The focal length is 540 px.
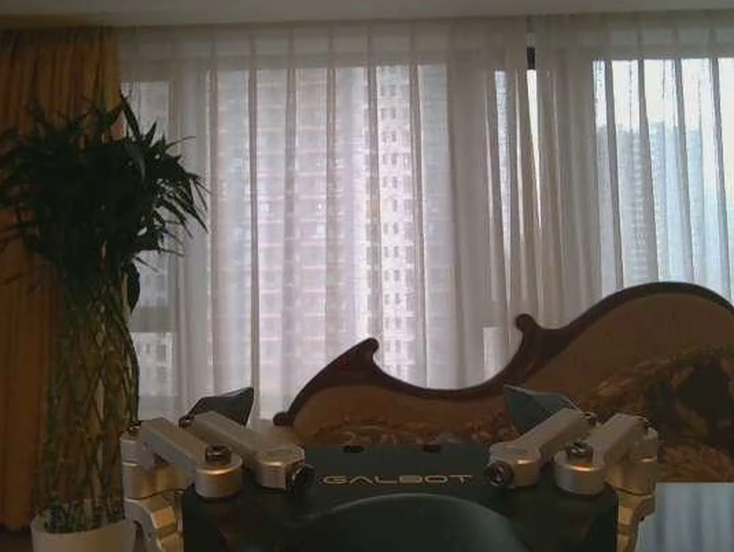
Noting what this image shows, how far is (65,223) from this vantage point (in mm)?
1675

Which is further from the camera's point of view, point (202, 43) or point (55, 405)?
point (202, 43)

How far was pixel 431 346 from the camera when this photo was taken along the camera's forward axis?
2514 mm

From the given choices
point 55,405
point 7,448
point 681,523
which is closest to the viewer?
point 681,523

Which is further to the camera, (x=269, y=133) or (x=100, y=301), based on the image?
(x=269, y=133)

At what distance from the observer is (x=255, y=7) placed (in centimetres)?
225.0

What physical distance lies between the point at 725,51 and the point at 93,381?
10.188 feet

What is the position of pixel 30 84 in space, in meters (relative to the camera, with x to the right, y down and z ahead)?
(-1.527, -0.870, 2.384)

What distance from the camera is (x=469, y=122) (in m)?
2.57

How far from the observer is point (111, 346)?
1.77 meters

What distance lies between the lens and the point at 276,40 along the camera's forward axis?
2568 mm

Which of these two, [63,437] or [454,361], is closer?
[63,437]

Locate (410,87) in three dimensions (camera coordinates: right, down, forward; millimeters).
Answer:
(207, -899, 2569)

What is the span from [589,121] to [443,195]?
31.22 inches

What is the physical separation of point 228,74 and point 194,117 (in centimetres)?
26.2

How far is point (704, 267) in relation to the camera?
8.383 feet

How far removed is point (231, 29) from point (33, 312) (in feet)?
5.26

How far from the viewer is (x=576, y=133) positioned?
2.60 metres

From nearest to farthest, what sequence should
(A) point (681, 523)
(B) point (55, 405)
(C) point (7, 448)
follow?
(A) point (681, 523) < (B) point (55, 405) < (C) point (7, 448)

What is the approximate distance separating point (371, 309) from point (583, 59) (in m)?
1.58

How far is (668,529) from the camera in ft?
1.76

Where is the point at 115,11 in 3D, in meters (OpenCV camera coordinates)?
(-1.058, -1.114, 2.222)

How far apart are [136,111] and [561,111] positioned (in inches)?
80.27
